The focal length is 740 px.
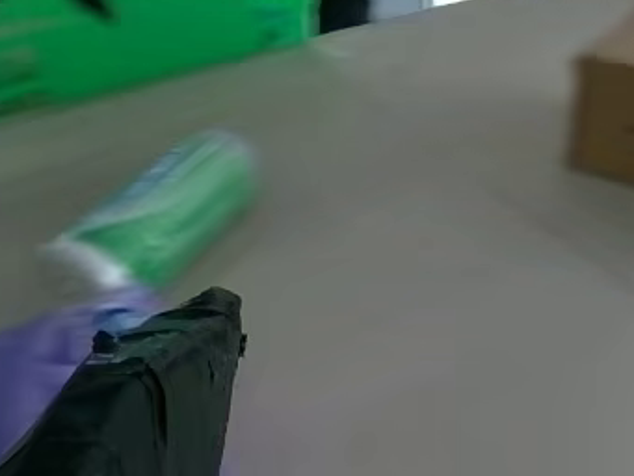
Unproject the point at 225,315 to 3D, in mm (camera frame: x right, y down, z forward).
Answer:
(-12, 10, 100)

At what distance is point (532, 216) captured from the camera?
1.400ft

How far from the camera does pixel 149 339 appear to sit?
8.6cm

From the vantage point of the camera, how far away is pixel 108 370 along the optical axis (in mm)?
76

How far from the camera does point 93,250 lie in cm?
37.7

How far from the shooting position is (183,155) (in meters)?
0.446

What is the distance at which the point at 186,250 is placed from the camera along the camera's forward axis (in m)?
0.417

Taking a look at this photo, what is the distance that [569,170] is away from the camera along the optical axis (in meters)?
0.465

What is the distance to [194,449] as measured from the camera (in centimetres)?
8.4

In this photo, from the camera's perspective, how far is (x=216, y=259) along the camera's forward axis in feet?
1.442
